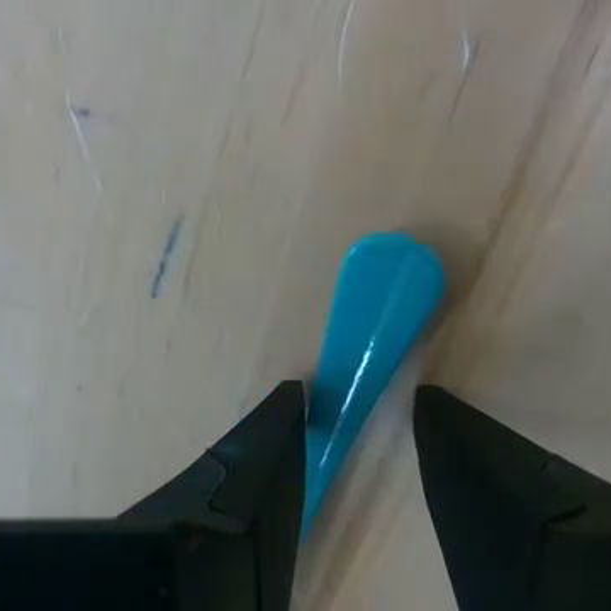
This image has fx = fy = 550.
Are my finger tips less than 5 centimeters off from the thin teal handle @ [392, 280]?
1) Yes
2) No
1
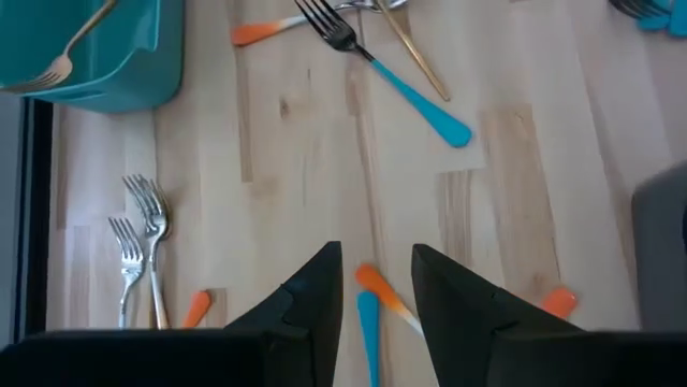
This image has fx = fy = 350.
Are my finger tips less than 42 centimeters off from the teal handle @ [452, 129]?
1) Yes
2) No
1
